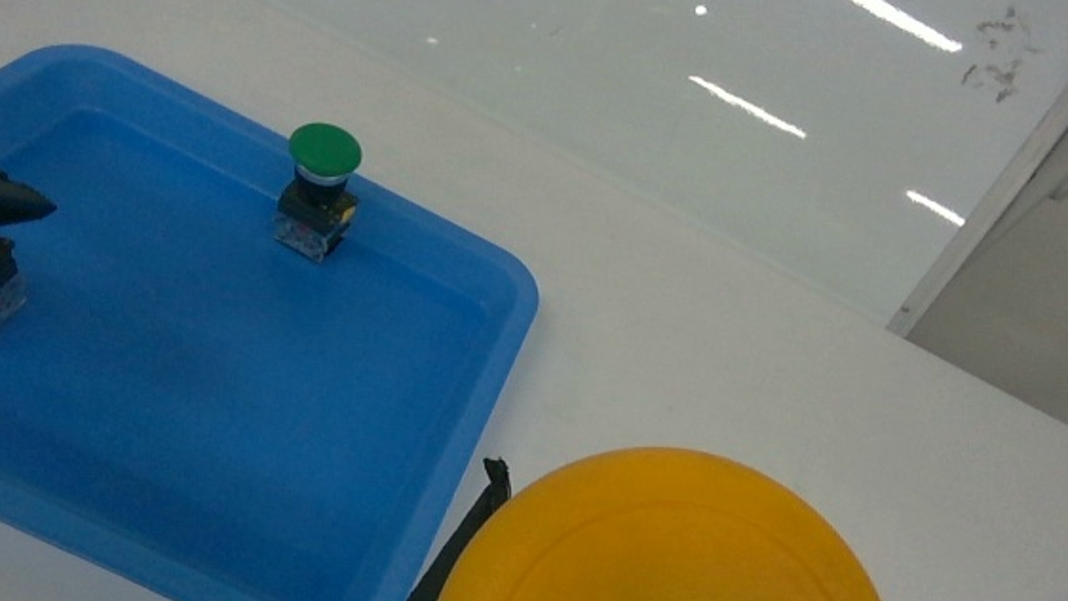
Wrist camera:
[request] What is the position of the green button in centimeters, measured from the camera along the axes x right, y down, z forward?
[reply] -11.4, -10.0, 40.0
